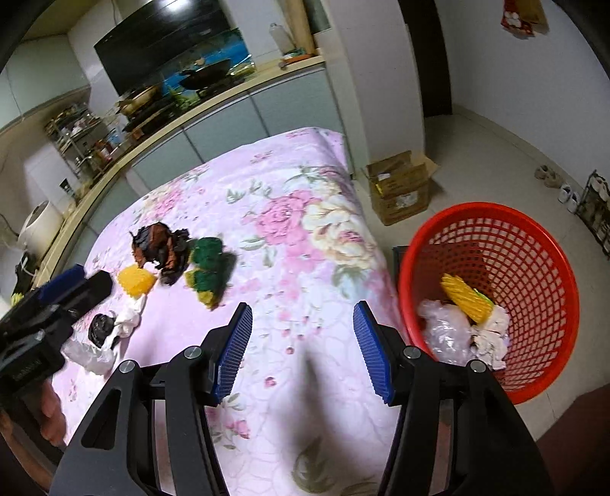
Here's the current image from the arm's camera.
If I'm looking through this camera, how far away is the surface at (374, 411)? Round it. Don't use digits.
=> Five inches.
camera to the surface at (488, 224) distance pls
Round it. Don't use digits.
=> Eight inches.
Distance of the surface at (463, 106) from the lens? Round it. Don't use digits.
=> Fifty-eight inches.
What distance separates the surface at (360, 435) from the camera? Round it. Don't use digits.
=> Four inches.
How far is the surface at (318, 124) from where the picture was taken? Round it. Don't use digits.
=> Forty-two inches.
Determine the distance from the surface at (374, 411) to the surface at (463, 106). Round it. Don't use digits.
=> Ninety-seven inches.
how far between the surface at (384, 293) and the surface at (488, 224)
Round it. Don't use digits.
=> Six inches.
